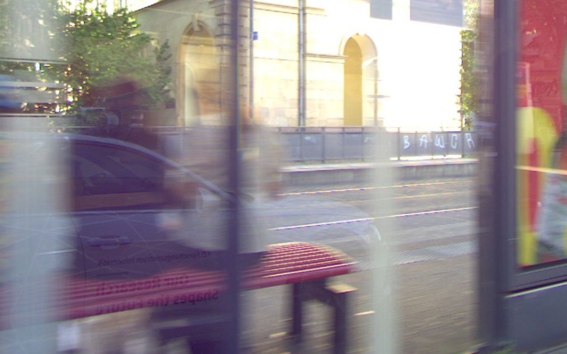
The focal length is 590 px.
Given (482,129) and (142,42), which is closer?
(482,129)

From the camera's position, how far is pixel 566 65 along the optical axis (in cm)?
315

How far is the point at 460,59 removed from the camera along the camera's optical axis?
282 cm

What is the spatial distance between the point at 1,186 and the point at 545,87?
870 cm

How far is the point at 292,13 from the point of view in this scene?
73.1ft

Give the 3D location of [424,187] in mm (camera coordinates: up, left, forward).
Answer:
(-169, -2837, 12363)

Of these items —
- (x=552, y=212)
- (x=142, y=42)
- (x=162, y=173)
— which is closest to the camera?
(x=162, y=173)

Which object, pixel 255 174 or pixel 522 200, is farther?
pixel 522 200

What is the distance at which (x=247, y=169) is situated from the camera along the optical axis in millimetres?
2388

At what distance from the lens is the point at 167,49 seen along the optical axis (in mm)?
23436

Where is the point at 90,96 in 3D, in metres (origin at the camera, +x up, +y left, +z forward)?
(0.30, 0.75, 2.22)

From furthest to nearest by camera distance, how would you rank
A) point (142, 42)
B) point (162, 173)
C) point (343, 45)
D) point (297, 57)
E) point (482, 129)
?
1. point (343, 45)
2. point (142, 42)
3. point (297, 57)
4. point (482, 129)
5. point (162, 173)

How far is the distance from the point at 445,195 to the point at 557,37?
804 centimetres

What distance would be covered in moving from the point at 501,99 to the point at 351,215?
19.8 feet

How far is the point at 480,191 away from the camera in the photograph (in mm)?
2875

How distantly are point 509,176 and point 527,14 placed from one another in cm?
77

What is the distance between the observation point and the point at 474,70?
2.81 m

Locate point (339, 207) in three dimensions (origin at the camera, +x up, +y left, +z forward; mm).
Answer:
(-428, -841, 9284)

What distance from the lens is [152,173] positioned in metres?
2.26

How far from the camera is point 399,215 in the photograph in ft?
28.6

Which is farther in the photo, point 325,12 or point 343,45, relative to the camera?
point 343,45

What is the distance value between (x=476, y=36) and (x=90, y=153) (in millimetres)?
1840

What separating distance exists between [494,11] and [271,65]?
770 inches
